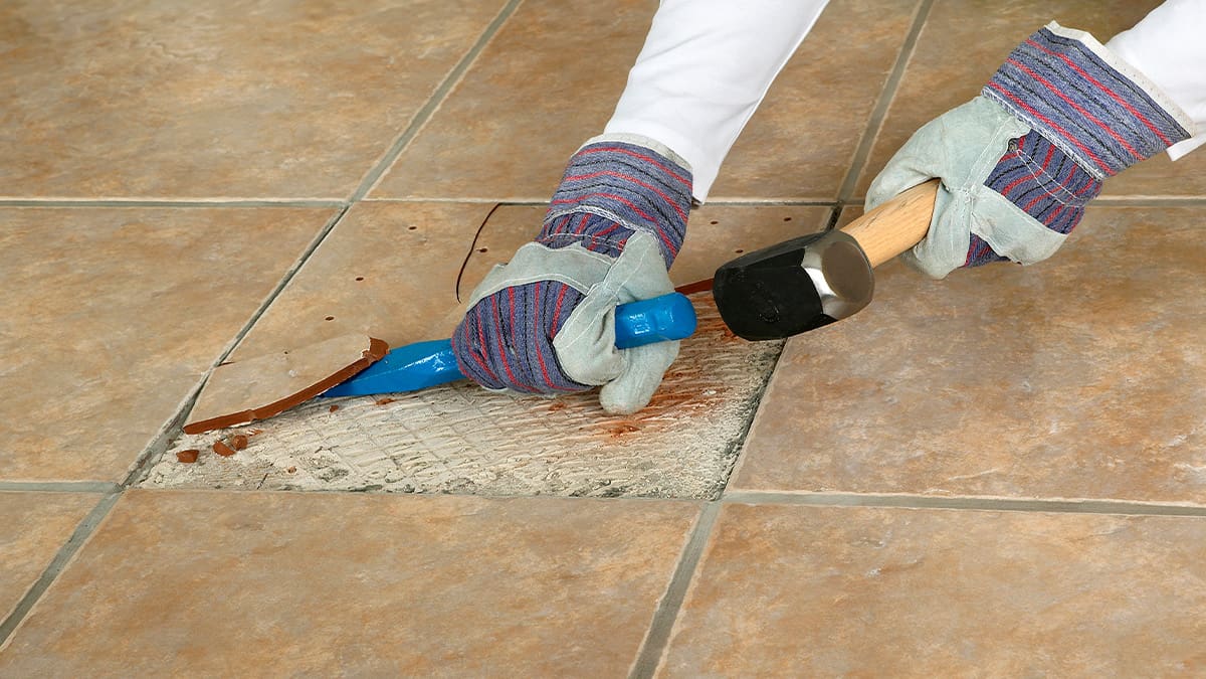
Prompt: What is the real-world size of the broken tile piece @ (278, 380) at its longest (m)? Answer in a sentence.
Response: The object referred to as the broken tile piece @ (278, 380) is roughly 0.14 meters long.

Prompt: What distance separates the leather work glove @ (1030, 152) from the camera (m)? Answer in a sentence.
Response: Measured from the camera, the leather work glove @ (1030, 152) is 1.36 meters away.

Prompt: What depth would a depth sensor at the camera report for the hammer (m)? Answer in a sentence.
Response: The distance between the camera and the hammer comes out to 1.29 meters.

